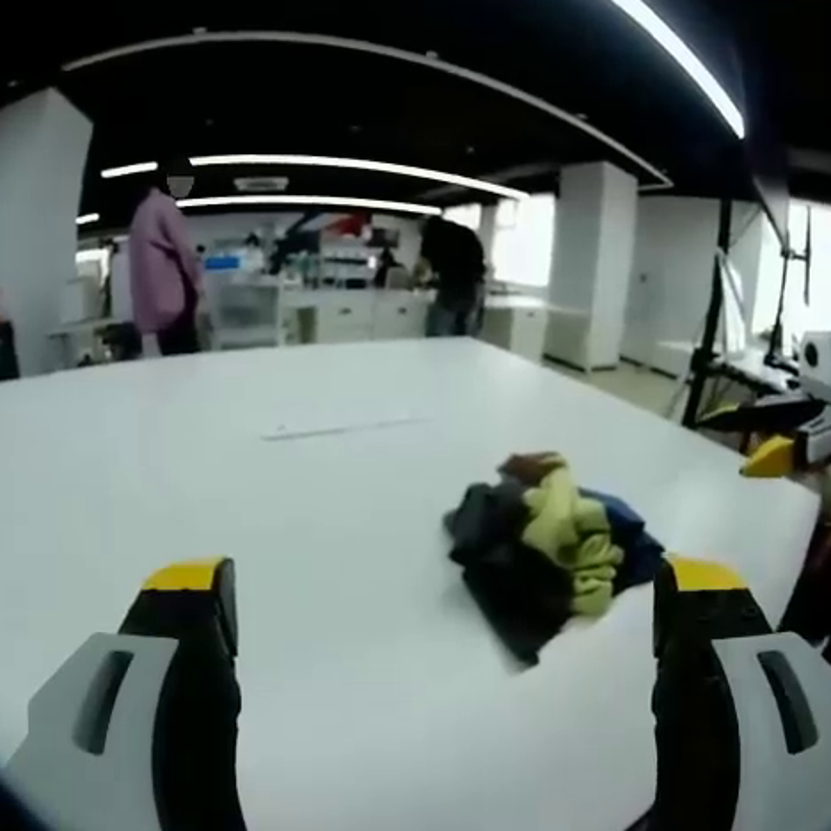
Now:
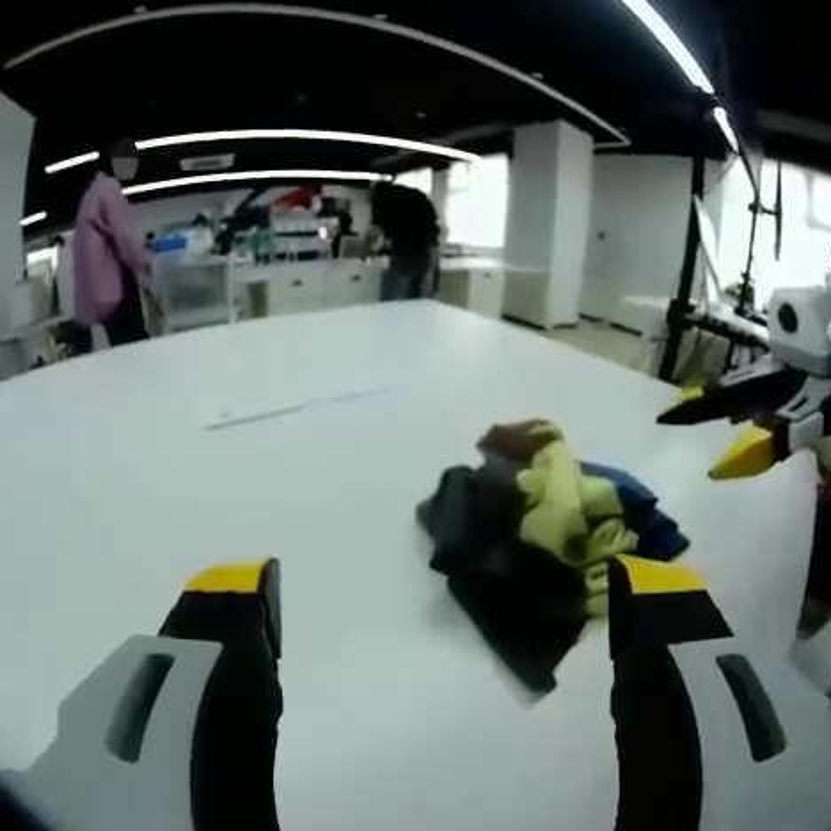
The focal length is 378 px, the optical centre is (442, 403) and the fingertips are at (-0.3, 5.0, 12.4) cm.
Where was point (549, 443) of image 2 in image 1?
[554, 470]
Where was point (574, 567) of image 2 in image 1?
[566, 569]
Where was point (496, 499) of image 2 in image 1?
[505, 511]
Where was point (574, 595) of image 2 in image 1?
[564, 593]
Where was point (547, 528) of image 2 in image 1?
[544, 535]
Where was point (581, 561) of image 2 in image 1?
[572, 565]
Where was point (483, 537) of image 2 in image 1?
[494, 541]
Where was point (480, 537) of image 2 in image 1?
[491, 541]
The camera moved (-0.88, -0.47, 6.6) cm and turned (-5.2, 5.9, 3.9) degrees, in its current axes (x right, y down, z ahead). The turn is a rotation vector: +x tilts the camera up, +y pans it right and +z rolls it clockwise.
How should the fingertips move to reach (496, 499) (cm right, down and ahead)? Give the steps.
Match in image 1: (505, 511)
Lens distortion: small
Corrected for the turn = (505, 511) rotated by (5.2, -5.9, -3.9) degrees = (470, 471)
Parallax in y = 471 - 499 = -28 px
Pixels from centre = 471 - 403 = 68 px
Depth = (focal length * move down - pixels from centre * move ahead) / parallax = (378 * (-0.47) - 68 * 6.6) / (-28) = (-177.66 - 448.8) / (-28) = -626.46 / (-28) = 22.4 cm
Right of the camera ~ 3.3 cm
Down from the camera ~ 5.9 cm
From the fingertips = (right, down, depth) - fingertips = (3.3, 5.9, 22.4) - (-0.3, 5.0, 12.4) = (3.6, 0.9, 10.0) cm
Between the fingers? no
